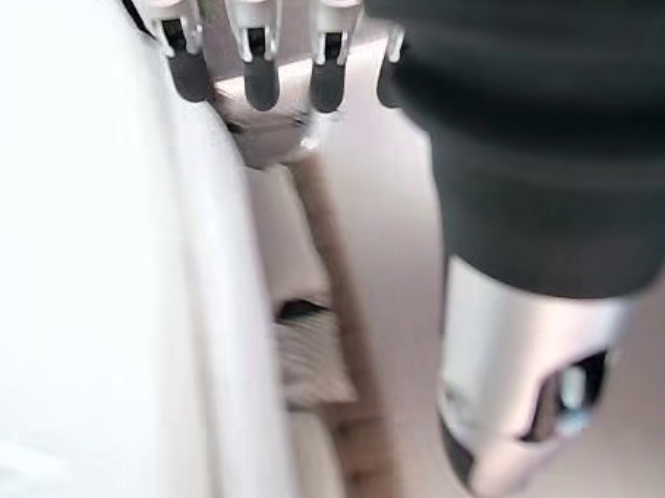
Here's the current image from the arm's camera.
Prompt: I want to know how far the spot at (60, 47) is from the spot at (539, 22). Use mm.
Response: 814 mm

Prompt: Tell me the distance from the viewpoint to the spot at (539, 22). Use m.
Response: 0.057 m

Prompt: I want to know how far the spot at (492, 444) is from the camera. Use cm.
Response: 21.6 cm

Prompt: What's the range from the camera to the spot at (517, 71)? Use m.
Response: 0.064 m

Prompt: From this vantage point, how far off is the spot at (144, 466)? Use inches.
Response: 26.6 in

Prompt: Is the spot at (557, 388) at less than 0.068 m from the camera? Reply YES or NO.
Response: NO

